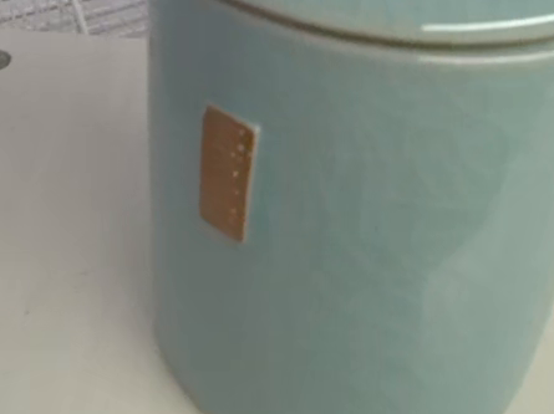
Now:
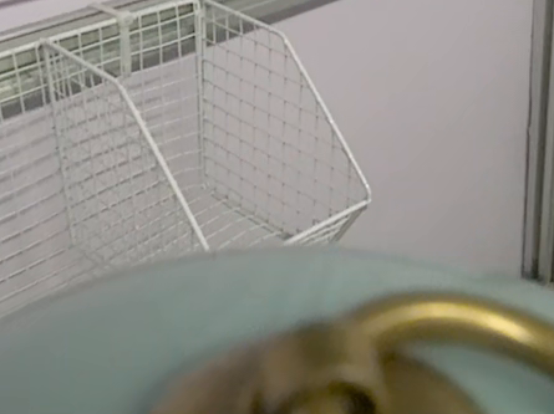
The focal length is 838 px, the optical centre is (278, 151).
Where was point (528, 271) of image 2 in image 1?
out of view
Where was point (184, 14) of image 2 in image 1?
out of view
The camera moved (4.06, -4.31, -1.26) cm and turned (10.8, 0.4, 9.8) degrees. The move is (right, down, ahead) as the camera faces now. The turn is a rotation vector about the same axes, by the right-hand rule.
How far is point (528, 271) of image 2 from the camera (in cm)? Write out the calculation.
In image 1: out of view, so can't triangulate
Estimated depth ≈ 94.3 cm
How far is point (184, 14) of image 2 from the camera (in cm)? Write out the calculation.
In image 1: out of view, so can't triangulate
Estimated depth ≈ 54.6 cm
